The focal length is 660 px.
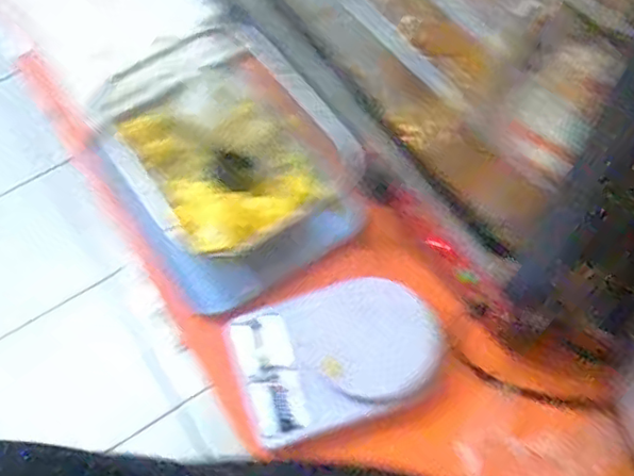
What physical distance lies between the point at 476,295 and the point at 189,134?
0.349 meters

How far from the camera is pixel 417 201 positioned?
636mm

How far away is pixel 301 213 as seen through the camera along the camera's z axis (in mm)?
660

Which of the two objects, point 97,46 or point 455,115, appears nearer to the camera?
point 455,115

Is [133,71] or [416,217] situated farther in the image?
[133,71]

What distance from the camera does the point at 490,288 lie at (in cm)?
61.9

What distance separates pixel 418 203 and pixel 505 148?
3.77 inches

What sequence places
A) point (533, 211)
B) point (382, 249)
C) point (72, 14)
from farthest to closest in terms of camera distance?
point (72, 14) > point (382, 249) > point (533, 211)

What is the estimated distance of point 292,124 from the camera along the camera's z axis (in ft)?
2.383

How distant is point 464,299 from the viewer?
628mm

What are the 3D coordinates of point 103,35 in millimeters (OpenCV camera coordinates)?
(-293, -278, 915)

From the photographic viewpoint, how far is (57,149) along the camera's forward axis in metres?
0.731

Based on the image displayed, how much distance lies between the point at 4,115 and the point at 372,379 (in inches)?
17.76

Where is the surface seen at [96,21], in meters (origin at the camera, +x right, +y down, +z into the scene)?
(-0.295, -0.288, 0.889)

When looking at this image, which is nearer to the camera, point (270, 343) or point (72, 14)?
point (270, 343)

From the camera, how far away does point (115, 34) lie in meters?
0.930

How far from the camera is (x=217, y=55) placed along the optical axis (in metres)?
0.754

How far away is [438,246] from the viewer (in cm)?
63.4

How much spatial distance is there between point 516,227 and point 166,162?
36.8cm

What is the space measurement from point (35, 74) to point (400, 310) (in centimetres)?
43.3

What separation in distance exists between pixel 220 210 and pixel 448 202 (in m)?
0.218

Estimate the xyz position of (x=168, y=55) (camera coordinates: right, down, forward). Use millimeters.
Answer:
(-163, -200, 731)

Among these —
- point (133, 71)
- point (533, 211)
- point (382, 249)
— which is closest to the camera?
point (533, 211)
